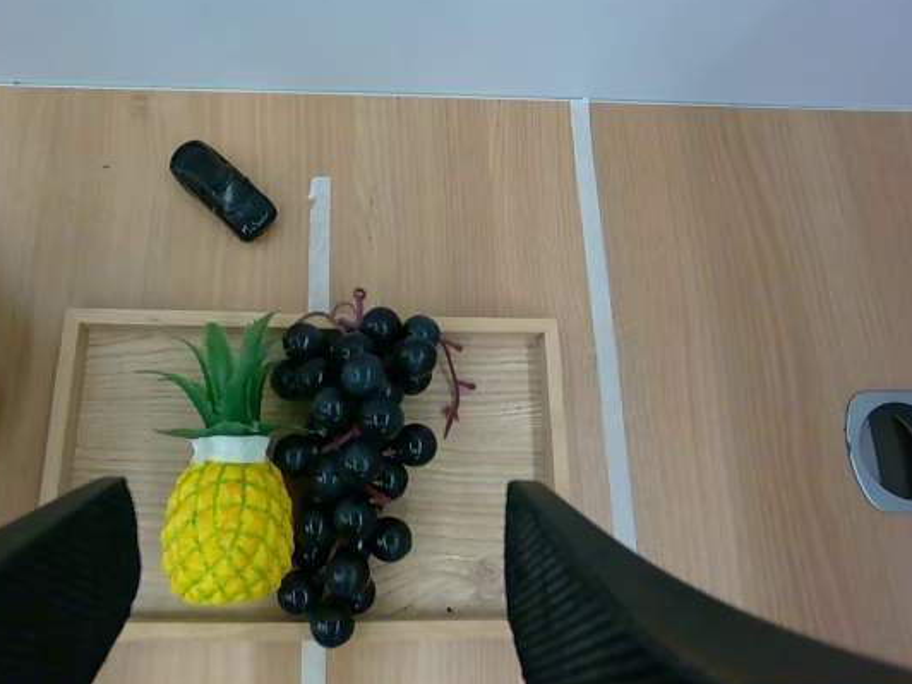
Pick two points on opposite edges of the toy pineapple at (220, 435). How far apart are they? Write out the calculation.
Real size ≈ 12.3 cm
Edge pixels: (213, 324), (231, 602)
Apparent size = √((231 − 213)² + (602 − 324)²) = 279 px
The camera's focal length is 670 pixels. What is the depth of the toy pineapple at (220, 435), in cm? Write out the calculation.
Distance from the camera = focal length × real size / apparent size = 670 × 12.3 / 279 = 29.5 cm
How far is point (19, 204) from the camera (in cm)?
39.1
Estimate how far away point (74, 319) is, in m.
0.350
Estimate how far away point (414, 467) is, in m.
0.323
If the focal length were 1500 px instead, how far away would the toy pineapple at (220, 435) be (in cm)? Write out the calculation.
Distance from the camera = focal length × real size / apparent size = 1500 × 12.3 / 279 = 66.1 cm
